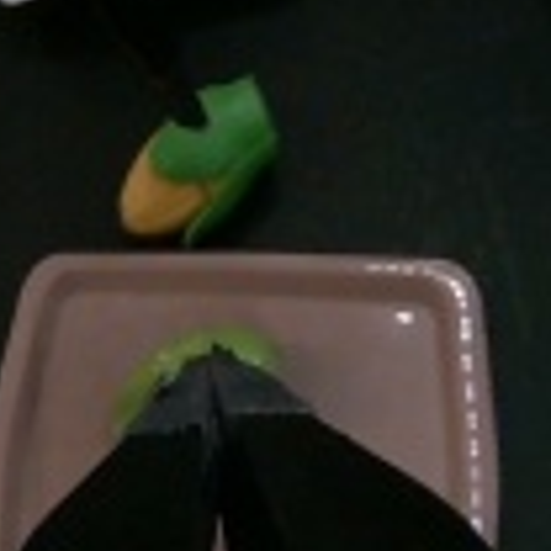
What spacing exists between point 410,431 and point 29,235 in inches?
7.82

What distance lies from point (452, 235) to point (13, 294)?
0.21 meters

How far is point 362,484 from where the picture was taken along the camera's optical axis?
10.0cm

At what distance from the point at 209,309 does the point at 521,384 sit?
0.441 feet

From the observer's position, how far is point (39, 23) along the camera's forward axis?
458mm

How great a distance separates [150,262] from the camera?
0.38 metres

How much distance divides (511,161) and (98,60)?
0.21 metres

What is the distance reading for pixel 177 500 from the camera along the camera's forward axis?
9.4 cm

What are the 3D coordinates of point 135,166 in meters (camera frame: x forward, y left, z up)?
(0.388, 0.067, 0.038)

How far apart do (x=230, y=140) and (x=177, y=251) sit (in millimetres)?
48

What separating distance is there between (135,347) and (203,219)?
0.05 meters

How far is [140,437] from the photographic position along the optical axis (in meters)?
0.11

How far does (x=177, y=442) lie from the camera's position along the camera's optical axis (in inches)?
4.22

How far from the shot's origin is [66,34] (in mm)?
452

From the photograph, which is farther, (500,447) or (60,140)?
(60,140)

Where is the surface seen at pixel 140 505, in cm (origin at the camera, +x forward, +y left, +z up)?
(9.2, 1.5, -1.9)

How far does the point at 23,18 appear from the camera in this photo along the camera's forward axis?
461 millimetres

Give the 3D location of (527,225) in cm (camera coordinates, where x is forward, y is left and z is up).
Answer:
(37.6, -10.7, 1.6)

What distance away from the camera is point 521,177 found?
15.15 inches
